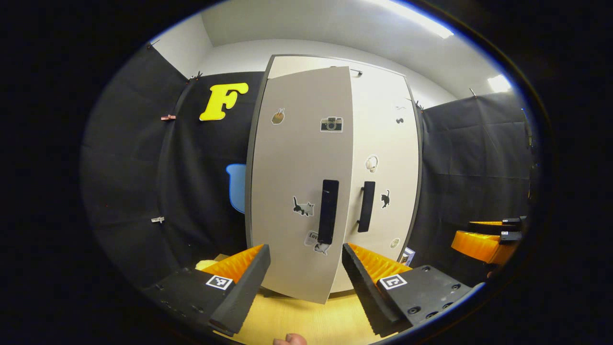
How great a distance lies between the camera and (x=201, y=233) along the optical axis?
0.726m

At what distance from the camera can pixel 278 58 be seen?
40.5 centimetres

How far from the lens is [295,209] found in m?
0.336

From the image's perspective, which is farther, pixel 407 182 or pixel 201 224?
pixel 201 224

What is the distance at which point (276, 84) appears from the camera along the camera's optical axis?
376 millimetres

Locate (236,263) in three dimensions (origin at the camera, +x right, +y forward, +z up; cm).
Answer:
(-5.7, 9.5, -8.3)

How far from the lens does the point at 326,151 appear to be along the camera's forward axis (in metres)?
0.308

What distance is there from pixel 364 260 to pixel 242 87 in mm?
1110

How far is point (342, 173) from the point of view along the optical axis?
29.3 centimetres

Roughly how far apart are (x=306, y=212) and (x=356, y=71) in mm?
522

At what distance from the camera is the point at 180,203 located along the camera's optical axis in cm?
67.8

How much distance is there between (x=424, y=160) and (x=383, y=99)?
77.8 centimetres

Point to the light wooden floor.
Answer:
(306,321)

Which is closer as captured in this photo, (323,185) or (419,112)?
(323,185)

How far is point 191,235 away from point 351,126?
41.65 inches

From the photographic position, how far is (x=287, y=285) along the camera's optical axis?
34.7cm

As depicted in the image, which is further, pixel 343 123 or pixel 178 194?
pixel 178 194

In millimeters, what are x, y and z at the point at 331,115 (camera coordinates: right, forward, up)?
(54, 302, 140)
